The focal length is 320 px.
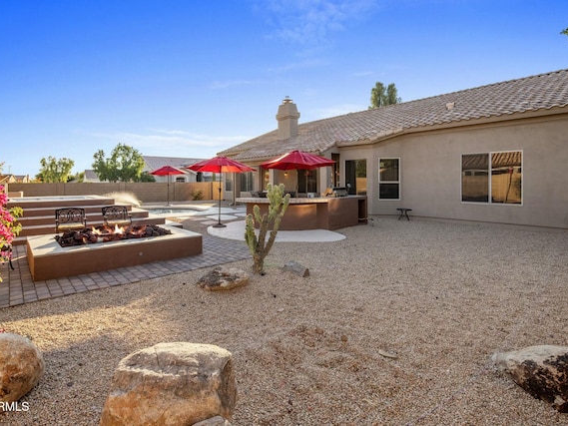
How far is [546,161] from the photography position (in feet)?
36.3

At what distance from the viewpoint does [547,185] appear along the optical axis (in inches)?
436

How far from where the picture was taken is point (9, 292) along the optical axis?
5.19 m

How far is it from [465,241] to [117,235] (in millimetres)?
9666

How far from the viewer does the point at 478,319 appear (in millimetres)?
4413

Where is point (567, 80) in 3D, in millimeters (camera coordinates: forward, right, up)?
(12756, 11032, 5173)

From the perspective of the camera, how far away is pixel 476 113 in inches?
493

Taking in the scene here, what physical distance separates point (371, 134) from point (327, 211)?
5.37 metres

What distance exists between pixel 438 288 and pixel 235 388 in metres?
4.44

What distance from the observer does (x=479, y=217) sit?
1267 centimetres

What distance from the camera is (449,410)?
2.61m

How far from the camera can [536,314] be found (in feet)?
14.9

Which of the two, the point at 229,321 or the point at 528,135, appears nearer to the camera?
the point at 229,321

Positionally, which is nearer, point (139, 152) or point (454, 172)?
point (454, 172)

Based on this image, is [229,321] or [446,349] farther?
[229,321]

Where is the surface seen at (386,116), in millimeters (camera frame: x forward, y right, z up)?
(17988, 5709, 5392)

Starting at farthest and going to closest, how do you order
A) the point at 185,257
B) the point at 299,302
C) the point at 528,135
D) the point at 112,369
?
the point at 528,135 > the point at 185,257 > the point at 299,302 > the point at 112,369

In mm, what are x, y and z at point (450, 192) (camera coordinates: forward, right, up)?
(13326, 6832, 860)

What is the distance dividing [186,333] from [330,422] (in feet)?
6.94

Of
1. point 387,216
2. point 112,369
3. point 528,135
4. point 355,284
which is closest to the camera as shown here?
point 112,369

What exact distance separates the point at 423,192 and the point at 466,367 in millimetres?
12009

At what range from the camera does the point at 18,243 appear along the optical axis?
28.8 feet

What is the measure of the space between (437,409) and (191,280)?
4437 mm
